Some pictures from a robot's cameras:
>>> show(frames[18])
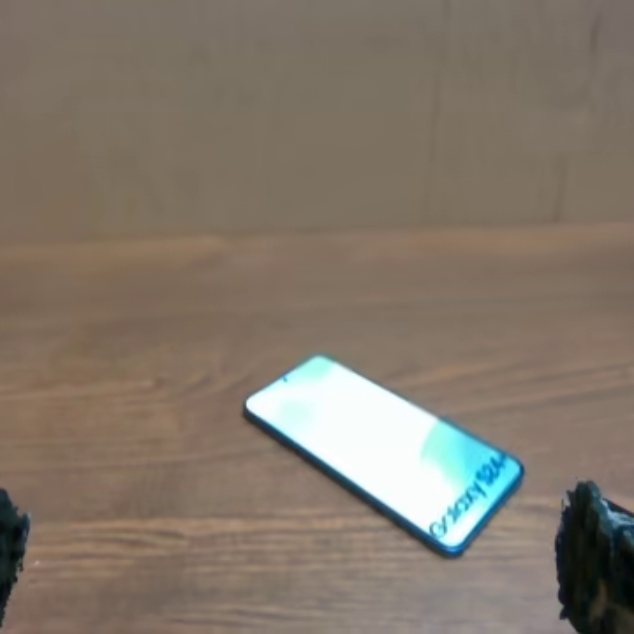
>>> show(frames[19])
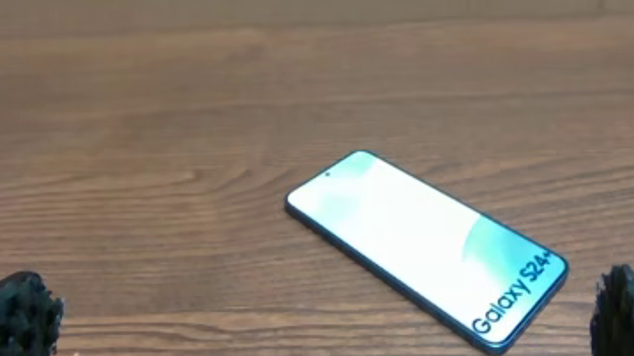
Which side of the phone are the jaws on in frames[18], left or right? left
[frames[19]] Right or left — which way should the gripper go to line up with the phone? right
